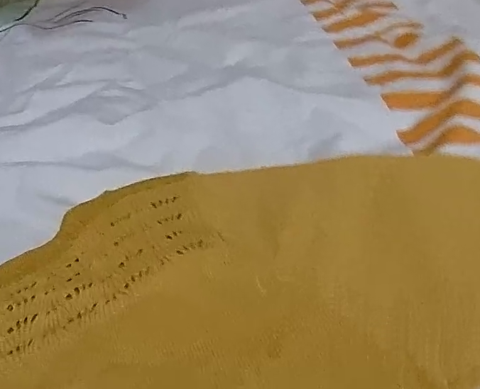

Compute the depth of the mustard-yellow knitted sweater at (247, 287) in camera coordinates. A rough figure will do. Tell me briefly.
The mustard-yellow knitted sweater at (247, 287) sits about 21 cm away.
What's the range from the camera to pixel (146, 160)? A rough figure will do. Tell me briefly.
It's 31 cm away.
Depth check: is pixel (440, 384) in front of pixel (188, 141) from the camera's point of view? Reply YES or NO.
YES
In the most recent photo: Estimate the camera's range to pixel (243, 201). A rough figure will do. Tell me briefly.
The depth is 26 cm.
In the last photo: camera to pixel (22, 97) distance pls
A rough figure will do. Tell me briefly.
I'd estimate 42 cm.
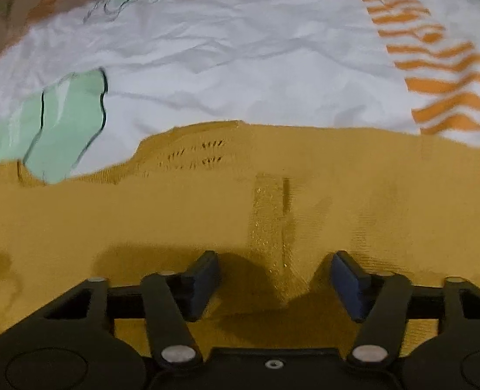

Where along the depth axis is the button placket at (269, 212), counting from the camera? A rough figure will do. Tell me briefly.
Approximately 16 cm.
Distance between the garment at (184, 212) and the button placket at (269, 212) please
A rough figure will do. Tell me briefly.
About 5 cm.
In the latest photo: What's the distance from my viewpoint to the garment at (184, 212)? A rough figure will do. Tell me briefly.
I'd estimate 18 cm.
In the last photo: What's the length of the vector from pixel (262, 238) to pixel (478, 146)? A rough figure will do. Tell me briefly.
Estimated: 15 cm.
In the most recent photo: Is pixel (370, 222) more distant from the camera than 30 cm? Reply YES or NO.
NO
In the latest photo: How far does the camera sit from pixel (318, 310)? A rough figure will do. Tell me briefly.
13 cm from the camera.
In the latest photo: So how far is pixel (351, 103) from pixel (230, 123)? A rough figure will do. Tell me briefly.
Somewhere around 9 cm.
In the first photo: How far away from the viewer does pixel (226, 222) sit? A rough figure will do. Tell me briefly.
The depth is 25 cm.
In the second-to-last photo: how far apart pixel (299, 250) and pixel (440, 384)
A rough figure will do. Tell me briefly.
Straight line: 8 cm.
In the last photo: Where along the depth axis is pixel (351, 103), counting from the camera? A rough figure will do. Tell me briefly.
Approximately 21 cm.
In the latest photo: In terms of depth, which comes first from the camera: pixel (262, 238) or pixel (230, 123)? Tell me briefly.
I'd say pixel (262, 238).
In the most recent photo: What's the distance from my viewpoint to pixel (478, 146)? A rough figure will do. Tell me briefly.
The depth is 17 cm.
